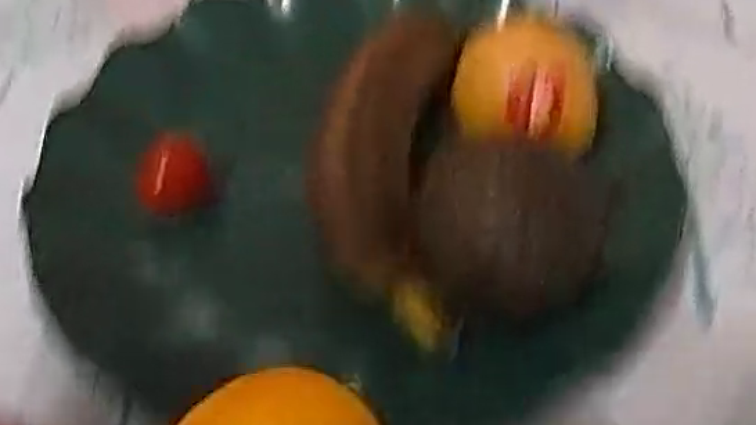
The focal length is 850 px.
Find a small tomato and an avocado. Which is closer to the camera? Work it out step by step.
Small tomato: pixel (172, 173), depth ≈ 30.6 cm
Avocado: pixel (515, 212), depth ≈ 23.4 cm
Comparison: 23.4 < 30.6
Answer: avocado
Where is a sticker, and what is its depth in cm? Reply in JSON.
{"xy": [525, 87], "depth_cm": 27.7}
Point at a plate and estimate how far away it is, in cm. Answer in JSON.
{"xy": [107, 226], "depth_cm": 31.4}
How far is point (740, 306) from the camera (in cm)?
26.3
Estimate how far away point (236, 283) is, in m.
0.297
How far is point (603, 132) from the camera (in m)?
0.297
